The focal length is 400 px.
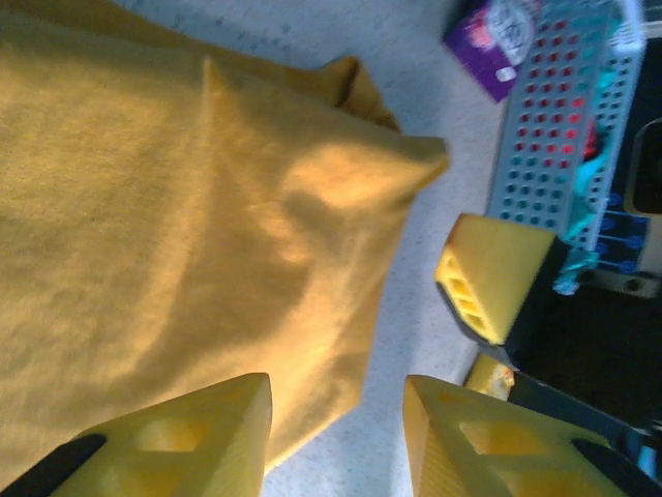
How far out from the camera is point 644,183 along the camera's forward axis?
17.6cm

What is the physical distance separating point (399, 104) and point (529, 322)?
0.172 m

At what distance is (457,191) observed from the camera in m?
0.385

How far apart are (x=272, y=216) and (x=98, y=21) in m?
0.088

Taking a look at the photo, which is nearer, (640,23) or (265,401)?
(265,401)

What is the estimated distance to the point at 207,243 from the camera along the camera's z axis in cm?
15.1

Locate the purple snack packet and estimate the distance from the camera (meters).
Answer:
[494,36], 0.320 meters

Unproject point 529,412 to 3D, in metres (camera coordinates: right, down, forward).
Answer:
(0.035, 0.029, 0.071)

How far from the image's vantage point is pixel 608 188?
0.579 m

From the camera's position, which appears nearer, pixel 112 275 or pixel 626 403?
pixel 112 275

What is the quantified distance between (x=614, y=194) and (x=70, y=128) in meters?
0.680

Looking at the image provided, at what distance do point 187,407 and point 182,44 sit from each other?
0.141 meters

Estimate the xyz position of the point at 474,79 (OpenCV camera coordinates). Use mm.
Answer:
(128, -151, 358)

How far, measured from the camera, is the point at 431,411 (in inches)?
2.82

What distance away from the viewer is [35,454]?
0.401ft

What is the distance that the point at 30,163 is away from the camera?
97 mm

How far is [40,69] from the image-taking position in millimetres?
89

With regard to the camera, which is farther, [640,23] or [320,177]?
[640,23]
